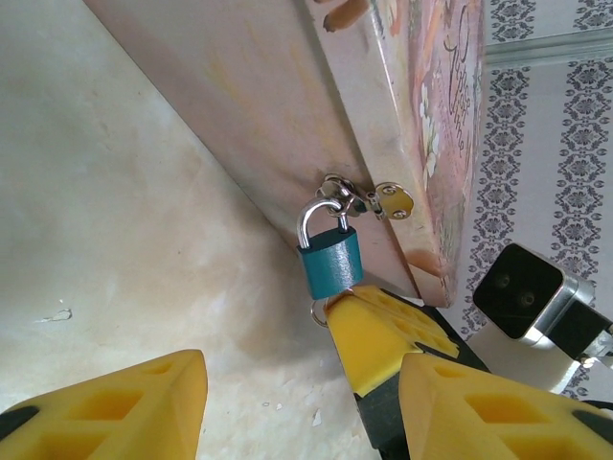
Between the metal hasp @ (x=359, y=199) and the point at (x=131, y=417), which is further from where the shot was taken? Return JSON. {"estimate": "metal hasp @ (x=359, y=199)"}
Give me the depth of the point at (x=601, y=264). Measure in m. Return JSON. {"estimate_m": 0.638}
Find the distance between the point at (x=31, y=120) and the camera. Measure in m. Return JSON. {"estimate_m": 0.101}
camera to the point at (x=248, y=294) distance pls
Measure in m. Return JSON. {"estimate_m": 0.193}
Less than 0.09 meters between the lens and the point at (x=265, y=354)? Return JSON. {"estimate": false}
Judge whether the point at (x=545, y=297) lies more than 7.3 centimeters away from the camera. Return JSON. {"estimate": true}
